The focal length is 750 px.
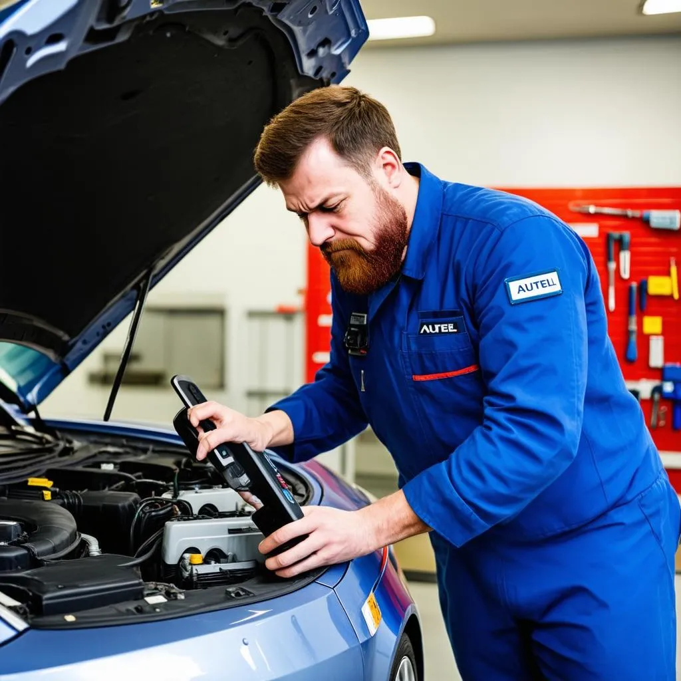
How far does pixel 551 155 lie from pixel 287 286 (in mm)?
1676

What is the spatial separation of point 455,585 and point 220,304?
10.9ft

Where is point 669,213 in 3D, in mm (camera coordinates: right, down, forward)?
(1770, -682, 4039)

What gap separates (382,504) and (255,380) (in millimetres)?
3436

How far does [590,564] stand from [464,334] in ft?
1.44

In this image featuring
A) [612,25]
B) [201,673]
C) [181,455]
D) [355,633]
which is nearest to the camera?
[201,673]

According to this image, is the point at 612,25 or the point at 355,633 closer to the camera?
the point at 355,633

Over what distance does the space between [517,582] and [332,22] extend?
42.4 inches

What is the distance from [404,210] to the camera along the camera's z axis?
1.27 metres

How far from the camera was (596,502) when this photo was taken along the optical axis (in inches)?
48.9

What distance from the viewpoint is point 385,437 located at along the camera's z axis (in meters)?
1.42

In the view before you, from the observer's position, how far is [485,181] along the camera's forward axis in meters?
4.27

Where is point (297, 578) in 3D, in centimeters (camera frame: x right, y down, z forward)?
(-7, 37, 117)

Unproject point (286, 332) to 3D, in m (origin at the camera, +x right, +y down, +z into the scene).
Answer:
(-0.32, -0.05, 4.50)

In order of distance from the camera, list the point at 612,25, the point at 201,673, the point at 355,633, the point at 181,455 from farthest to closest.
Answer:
the point at 612,25 → the point at 181,455 → the point at 355,633 → the point at 201,673

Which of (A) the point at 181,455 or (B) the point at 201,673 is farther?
(A) the point at 181,455

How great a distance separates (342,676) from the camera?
1.07 m

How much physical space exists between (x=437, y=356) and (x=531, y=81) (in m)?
3.41

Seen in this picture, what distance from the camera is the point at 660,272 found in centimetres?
409

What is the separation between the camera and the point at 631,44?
4.08 meters

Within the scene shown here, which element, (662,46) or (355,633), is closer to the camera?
(355,633)

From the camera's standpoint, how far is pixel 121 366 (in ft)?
5.79

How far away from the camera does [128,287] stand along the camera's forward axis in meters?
1.86
